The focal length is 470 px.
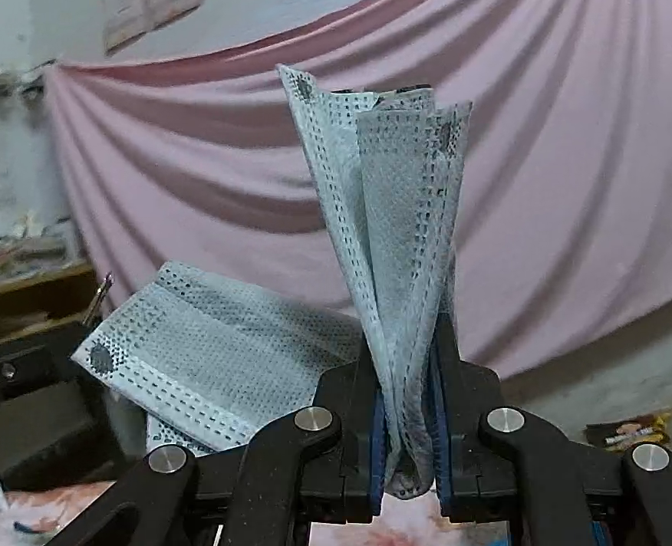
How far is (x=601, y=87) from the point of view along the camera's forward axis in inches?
33.47

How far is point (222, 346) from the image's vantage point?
5.23 inches

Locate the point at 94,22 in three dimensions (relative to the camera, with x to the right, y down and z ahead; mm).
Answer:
(-844, -788, 1268)

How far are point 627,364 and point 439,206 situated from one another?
1.158 metres

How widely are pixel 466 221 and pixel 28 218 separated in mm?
1263

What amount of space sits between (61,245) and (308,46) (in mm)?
939

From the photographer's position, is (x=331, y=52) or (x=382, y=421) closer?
(x=382, y=421)

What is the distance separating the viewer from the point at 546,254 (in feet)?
3.071

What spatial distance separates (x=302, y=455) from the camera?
0.077 m

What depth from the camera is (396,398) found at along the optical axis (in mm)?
93

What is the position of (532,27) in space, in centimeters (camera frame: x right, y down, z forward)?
(42.9, -53.8, 87.5)

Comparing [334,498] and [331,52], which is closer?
[334,498]

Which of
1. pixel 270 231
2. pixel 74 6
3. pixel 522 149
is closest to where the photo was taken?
pixel 522 149

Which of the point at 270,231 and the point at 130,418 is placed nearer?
the point at 270,231

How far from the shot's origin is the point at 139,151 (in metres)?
1.193

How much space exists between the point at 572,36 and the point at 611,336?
0.720m

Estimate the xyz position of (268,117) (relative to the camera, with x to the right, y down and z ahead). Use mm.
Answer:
(-170, -368, 1086)

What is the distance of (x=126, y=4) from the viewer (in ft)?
4.006

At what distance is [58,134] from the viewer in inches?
48.11

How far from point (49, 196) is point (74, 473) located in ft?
3.052

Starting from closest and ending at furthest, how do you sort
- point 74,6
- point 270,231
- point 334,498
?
point 334,498 → point 270,231 → point 74,6

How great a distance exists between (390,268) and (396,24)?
103.4 cm

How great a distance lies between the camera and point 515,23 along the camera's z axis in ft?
2.922
